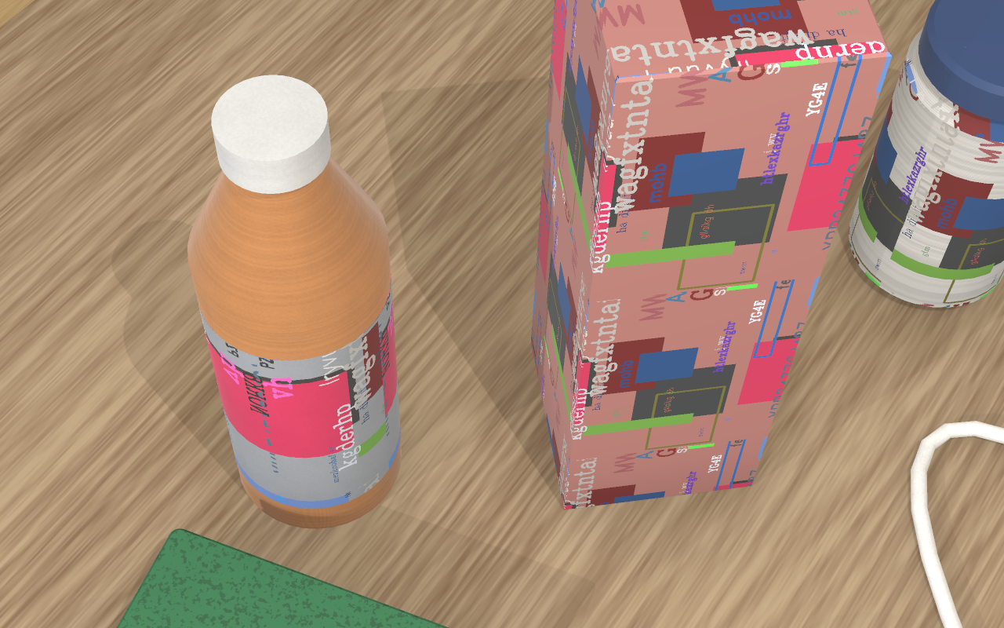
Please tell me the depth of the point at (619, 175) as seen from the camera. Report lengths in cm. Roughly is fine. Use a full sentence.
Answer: The range from the camera to the point at (619, 175) is 38 centimeters.
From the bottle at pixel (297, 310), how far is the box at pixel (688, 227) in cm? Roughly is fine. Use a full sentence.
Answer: The box at pixel (688, 227) lies at a distance from the bottle at pixel (297, 310) of about 11 centimeters.
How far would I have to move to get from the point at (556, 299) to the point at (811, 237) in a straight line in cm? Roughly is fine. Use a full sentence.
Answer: The vector from the point at (556, 299) to the point at (811, 237) has a length of 10 centimeters.
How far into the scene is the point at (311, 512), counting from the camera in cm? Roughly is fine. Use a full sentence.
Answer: The point at (311, 512) has a depth from the camera of 51 centimeters.
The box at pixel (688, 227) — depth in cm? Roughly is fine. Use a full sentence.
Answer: Relative to the camera, the box at pixel (688, 227) sits at a depth of 40 centimeters.
